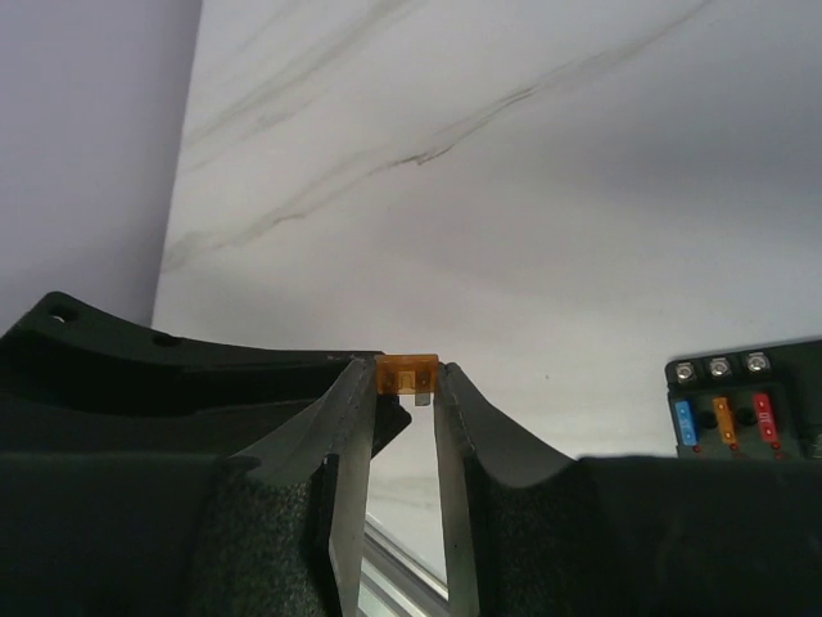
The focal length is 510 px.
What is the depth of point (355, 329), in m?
0.400
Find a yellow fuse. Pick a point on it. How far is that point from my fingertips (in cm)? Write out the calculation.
Where the fingertips would meet: at (395, 373), depth ≈ 14.9 cm
Yellow fuse: at (721, 404), depth ≈ 21.7 cm
Forward = object depth - fingertip depth = 21.7 - 14.9 = 6.8 cm
Right of the fingertips ≈ 13.9 cm
Down from the fingertips ≈ 2.2 cm
Distance = √(forward² + right² + down²) = √(6.8² + 13.9² + 2.2²) = 15.6 cm
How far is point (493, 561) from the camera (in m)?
0.058
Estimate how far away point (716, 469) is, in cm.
3.4
